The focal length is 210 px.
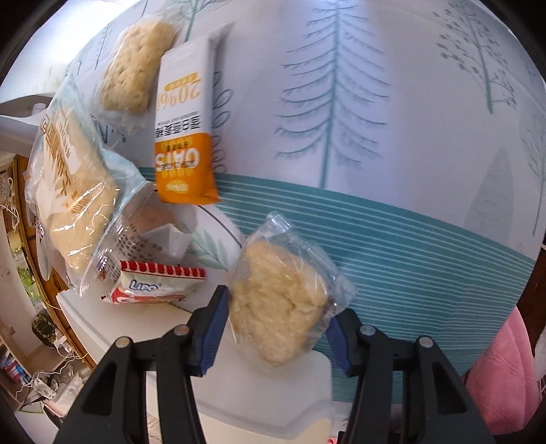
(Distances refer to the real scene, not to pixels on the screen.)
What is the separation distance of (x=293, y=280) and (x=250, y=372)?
75 millimetres

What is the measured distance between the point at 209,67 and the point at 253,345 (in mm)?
167

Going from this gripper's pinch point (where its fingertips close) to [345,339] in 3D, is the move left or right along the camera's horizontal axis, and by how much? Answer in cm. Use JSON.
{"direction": "right", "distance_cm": 2.8}

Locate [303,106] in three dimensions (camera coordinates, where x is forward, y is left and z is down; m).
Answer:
(0.101, -0.016, -0.072)

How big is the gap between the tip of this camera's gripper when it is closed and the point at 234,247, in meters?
0.042

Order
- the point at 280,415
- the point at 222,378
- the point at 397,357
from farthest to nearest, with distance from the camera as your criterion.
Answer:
the point at 222,378
the point at 280,415
the point at 397,357

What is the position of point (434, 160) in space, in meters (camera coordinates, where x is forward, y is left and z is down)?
(0.091, -0.095, -0.044)

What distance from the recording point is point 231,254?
144 millimetres

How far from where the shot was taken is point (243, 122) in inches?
4.42

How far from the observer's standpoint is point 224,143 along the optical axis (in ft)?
0.393

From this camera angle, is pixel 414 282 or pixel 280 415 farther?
pixel 414 282

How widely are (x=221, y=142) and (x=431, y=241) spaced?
14.8cm

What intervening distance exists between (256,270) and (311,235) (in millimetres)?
40

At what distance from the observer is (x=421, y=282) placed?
0.382ft

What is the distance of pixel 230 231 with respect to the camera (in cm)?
13.8

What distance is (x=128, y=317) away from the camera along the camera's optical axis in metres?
0.136

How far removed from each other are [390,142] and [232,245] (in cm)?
11.9

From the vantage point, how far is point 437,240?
10.5 centimetres

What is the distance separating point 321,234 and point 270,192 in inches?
1.54

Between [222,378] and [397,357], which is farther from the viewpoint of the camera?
[222,378]

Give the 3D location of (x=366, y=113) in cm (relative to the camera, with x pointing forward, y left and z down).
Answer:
(9.4, -5.1, -6.7)

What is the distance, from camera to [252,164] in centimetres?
12.0

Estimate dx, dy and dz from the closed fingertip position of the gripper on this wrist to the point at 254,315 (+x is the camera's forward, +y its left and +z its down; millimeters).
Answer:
(-19, 12, 8)

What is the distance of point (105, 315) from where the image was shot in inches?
5.04

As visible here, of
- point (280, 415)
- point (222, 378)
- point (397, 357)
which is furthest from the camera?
point (222, 378)

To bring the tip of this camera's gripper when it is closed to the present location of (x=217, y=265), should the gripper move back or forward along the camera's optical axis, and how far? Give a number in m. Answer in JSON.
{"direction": "forward", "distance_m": 0.022}

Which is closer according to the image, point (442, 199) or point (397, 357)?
point (397, 357)
